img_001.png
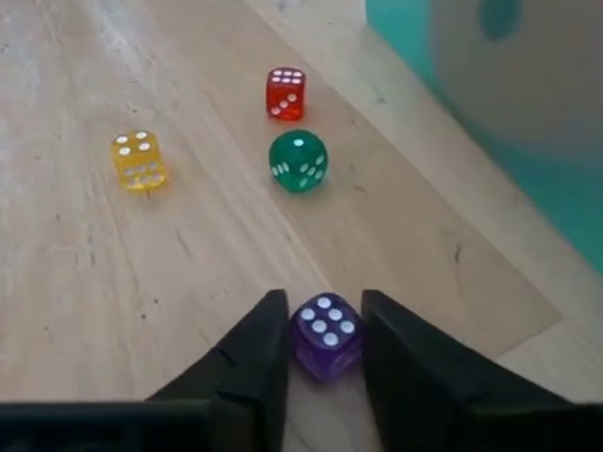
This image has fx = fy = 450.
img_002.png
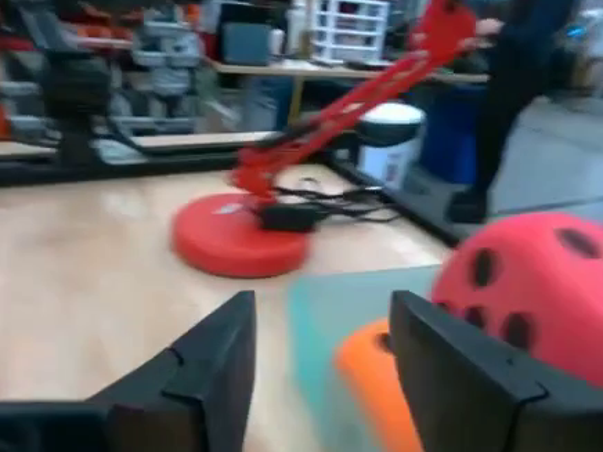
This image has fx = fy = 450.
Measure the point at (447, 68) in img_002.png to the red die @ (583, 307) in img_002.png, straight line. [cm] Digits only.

285.6

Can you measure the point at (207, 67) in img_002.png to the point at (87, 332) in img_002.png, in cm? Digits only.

187.2

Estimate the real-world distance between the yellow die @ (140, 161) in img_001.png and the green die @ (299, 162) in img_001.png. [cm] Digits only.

4.9

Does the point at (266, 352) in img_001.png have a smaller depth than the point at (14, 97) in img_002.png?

Yes

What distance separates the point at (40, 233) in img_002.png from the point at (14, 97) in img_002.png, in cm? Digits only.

194.2

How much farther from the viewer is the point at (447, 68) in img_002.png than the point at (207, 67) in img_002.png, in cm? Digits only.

71.3

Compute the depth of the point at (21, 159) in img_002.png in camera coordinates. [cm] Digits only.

57.1

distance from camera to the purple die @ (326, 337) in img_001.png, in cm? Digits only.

10.2

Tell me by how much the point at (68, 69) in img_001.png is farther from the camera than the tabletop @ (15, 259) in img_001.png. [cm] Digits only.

6.3

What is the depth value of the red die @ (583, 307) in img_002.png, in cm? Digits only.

14.6

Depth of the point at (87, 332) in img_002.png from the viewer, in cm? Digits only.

33.2

